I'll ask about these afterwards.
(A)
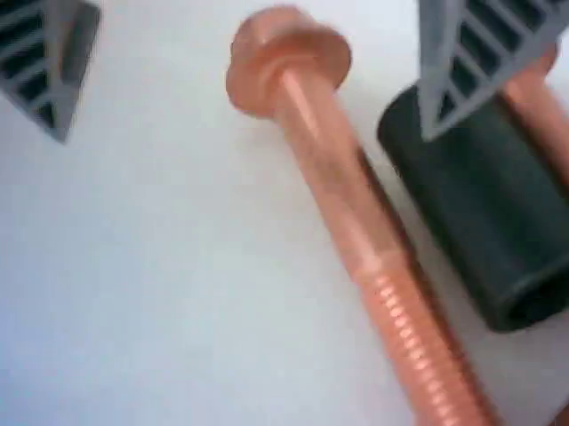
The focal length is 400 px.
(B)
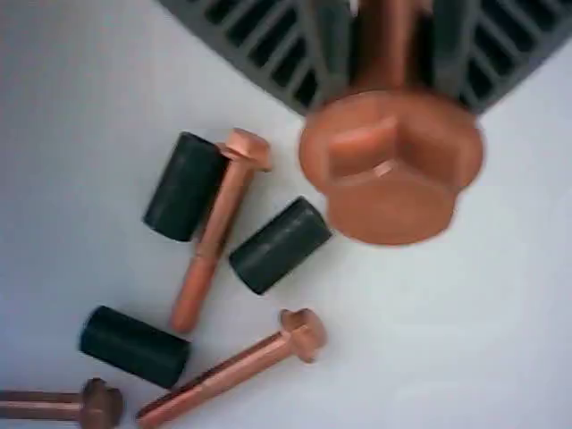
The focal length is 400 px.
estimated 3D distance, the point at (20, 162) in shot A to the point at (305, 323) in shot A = 12.2 centimetres
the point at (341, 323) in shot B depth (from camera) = 24.4 centimetres
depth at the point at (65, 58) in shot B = 25.5 centimetres
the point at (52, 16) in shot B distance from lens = 25.6 centimetres
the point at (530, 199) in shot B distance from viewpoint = 24.4 centimetres
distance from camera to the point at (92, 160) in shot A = 13.4 centimetres
